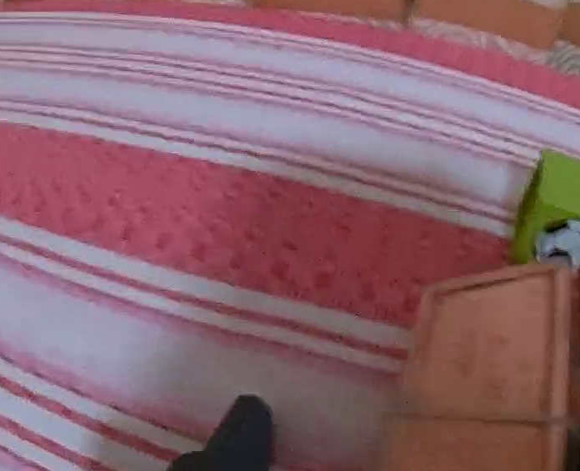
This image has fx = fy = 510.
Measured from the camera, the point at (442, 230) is 17.4 centimetres away.
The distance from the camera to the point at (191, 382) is 13.3 centimetres.
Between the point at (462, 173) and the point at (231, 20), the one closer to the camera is the point at (462, 173).
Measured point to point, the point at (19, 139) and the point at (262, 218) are 12.8 centimetres apart.
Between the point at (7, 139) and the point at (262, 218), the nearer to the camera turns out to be the point at (262, 218).
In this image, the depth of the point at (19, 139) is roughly 20.9 centimetres.
